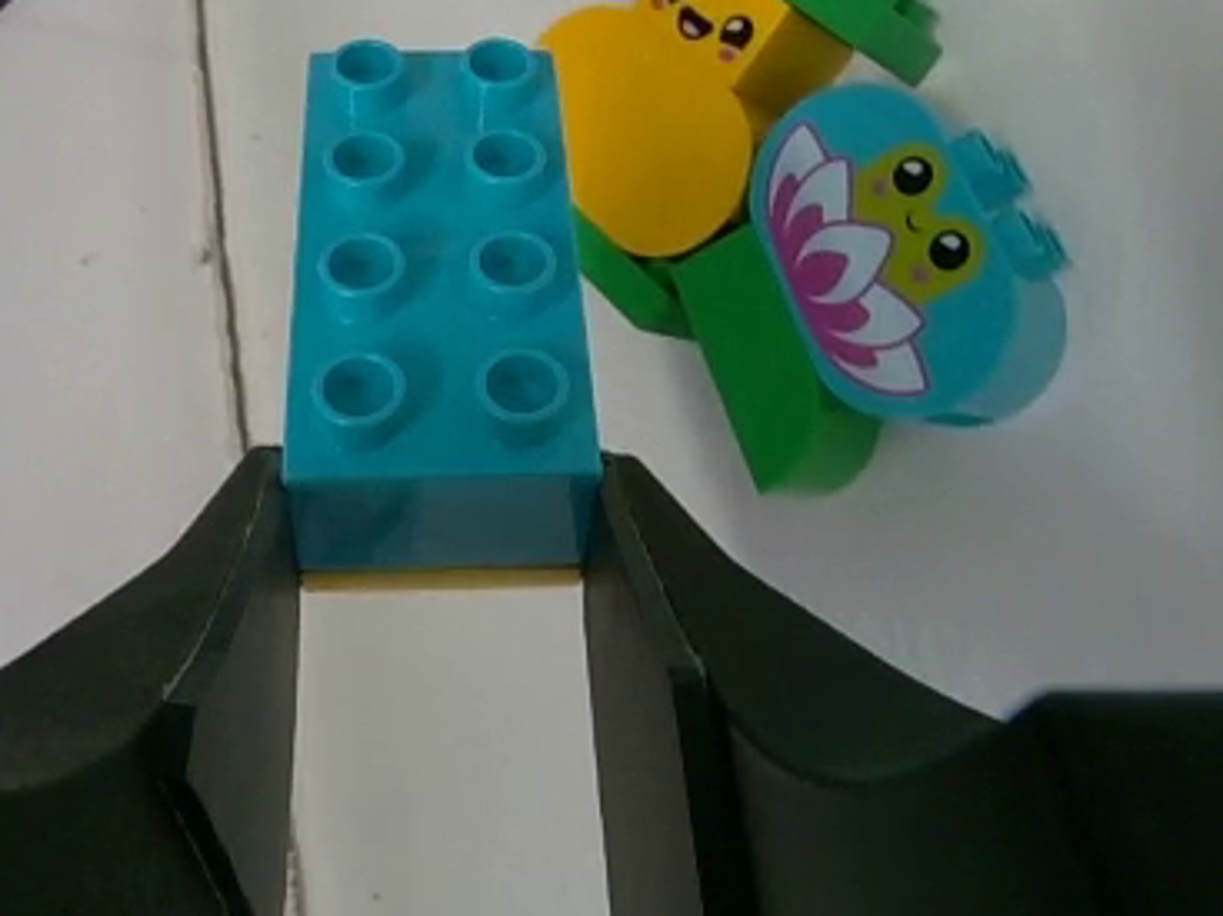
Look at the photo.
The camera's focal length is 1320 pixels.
Input: Does nudging the yellow lego at pixel (708, 8) toward the left edge of the picture mean closing in on the cyan lego brick at pixel (441, 448) sideways?
Output: Yes.
Input: If a finger tracing straight across the picture must touch the cyan lego brick at pixel (441, 448) before the green brick at pixel (804, 441), does it start from the right or left?
Output: Left.
Input: A vertical line starts at the photo's centre and slides sideways. To reach a side edge without ever crossing the green brick at pixel (804, 441), which way should it slide, right or left?
Output: Left.
Input: Suppose we store range-from-camera for the cyan lego brick at pixel (441, 448) and the yellow lego at pixel (708, 8). Which gets the minimum of the two ranges, the cyan lego brick at pixel (441, 448) or the yellow lego at pixel (708, 8)?
Output: The cyan lego brick.
Input: If rows were numbered upward starting from the bottom edge, which of the yellow lego at pixel (708, 8) or the cyan lego brick at pixel (441, 448) would be in a lower-numbered row?
Output: The cyan lego brick.
Input: Suppose the yellow lego at pixel (708, 8) and the cyan lego brick at pixel (441, 448) were shifted, keeping their distances from the camera, so it looked straight through both. Which would be at the back, the cyan lego brick at pixel (441, 448) or the yellow lego at pixel (708, 8)?
Output: The yellow lego.
